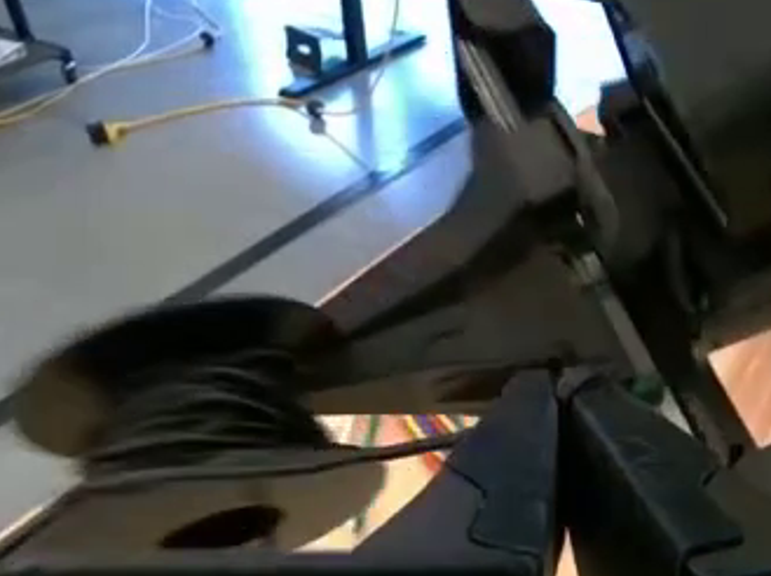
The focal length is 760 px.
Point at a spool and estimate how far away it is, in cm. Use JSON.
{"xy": [160, 401], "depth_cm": 13.9}
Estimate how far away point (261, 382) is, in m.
0.15
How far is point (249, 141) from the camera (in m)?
2.57
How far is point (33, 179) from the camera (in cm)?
236.2
